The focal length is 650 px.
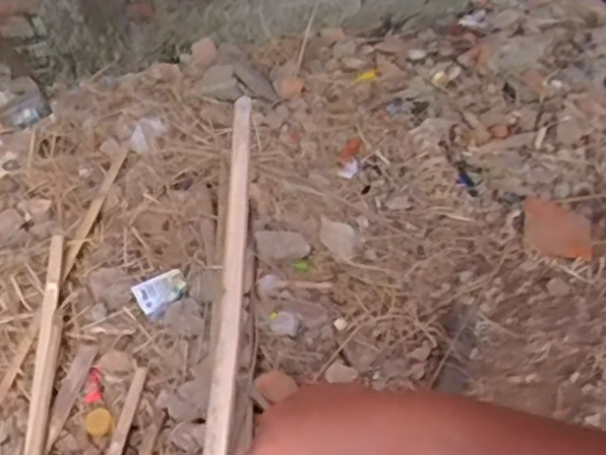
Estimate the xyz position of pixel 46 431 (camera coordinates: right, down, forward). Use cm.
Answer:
(-36.9, 29.4, 93.6)

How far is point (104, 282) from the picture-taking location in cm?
112.5

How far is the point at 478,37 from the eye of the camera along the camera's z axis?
189.1 centimetres

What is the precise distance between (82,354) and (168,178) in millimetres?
420

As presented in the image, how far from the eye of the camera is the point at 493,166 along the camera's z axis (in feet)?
4.509

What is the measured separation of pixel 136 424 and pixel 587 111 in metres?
1.239

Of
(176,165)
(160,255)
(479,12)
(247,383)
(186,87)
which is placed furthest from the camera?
(479,12)

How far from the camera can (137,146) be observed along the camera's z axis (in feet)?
4.585

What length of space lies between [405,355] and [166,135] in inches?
28.44

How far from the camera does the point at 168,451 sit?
0.911 m

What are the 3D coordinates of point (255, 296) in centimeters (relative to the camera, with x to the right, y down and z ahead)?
(-8.0, 11.6, 108.5)

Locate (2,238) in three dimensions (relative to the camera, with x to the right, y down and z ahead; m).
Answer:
(-0.565, 0.021, 1.203)

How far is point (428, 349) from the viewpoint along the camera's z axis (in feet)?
3.449

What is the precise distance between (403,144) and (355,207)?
0.226m

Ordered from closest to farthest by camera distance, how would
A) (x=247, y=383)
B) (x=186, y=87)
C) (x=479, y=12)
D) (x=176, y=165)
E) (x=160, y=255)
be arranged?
(x=247, y=383)
(x=160, y=255)
(x=176, y=165)
(x=186, y=87)
(x=479, y=12)

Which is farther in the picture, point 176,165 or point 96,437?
point 176,165

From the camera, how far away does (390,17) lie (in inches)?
75.39

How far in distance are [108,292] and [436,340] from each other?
1.816ft

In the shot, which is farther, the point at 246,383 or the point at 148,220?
the point at 148,220

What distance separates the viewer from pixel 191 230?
119.3cm

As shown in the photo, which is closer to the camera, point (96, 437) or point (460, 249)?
point (96, 437)

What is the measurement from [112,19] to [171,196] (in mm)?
606

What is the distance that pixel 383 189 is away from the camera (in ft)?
4.284
